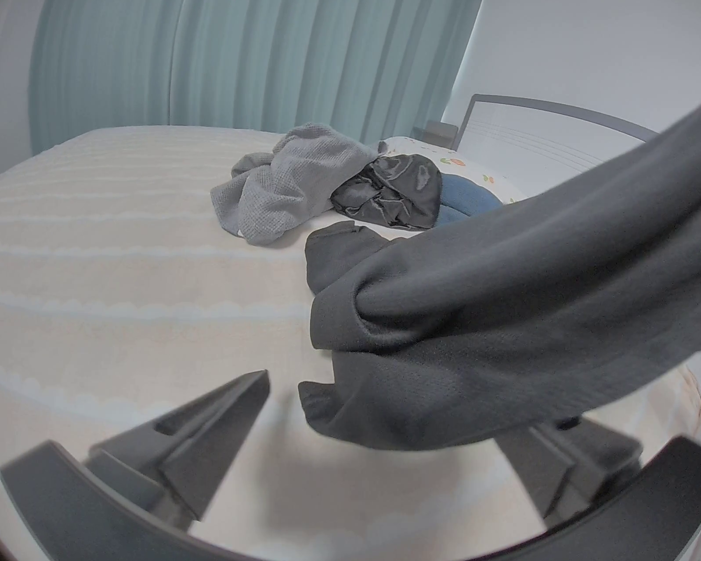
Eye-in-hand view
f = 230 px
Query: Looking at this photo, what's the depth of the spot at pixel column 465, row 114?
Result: 94.1 cm
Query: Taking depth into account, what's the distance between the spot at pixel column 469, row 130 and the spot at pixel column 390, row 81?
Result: 57.8 cm
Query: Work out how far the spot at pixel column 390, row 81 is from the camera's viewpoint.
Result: 105.1 cm
